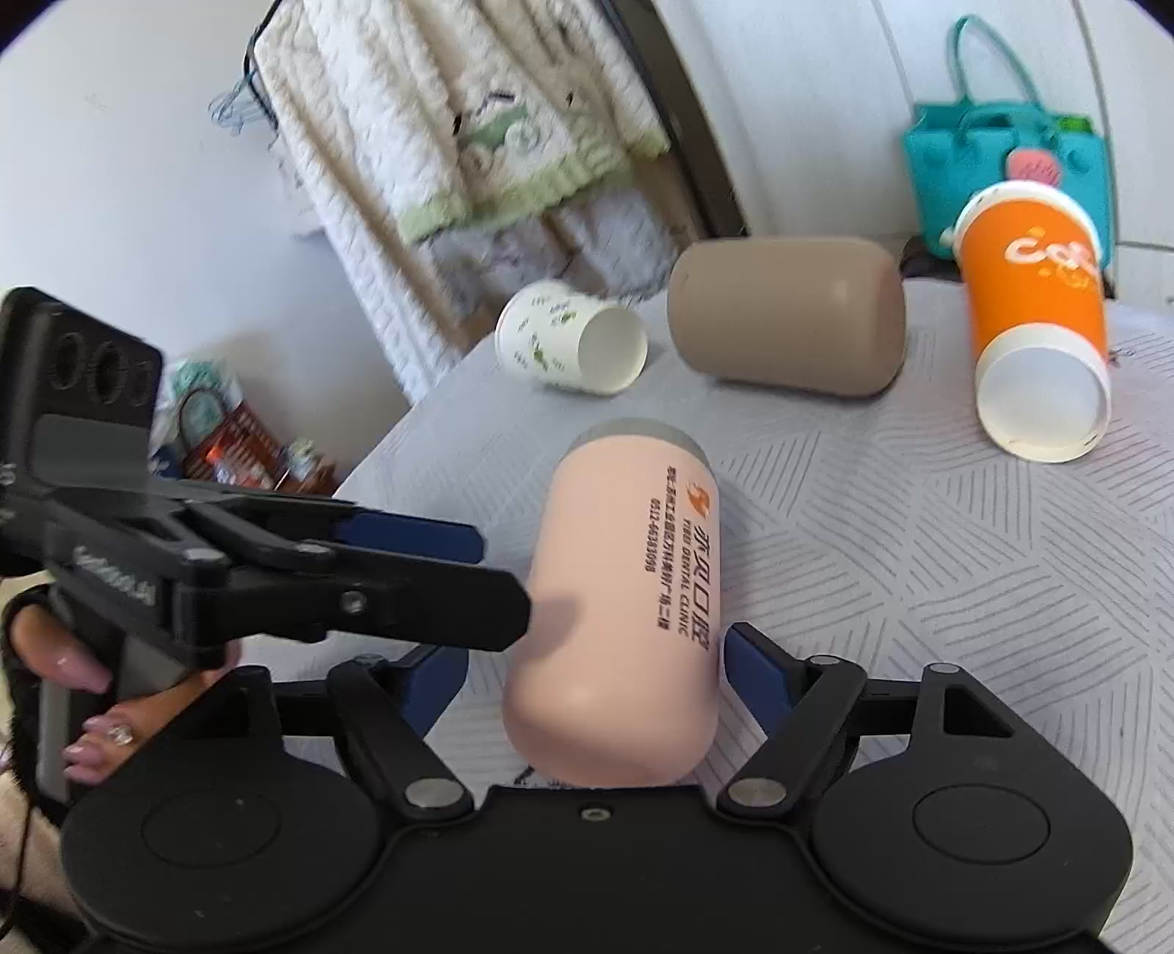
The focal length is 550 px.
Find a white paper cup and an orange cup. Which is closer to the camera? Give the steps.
White paper cup: pixel (566, 346), depth ≈ 29.3 cm
Orange cup: pixel (1035, 316), depth ≈ 14.0 cm
Comparison: 14.0 < 29.3
Answer: orange cup
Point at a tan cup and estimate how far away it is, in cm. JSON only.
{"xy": [786, 323], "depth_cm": 21.9}
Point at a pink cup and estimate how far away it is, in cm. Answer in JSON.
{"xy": [624, 588], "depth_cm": 13.1}
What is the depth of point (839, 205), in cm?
74.5
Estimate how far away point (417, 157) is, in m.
0.552
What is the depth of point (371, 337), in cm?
137.0
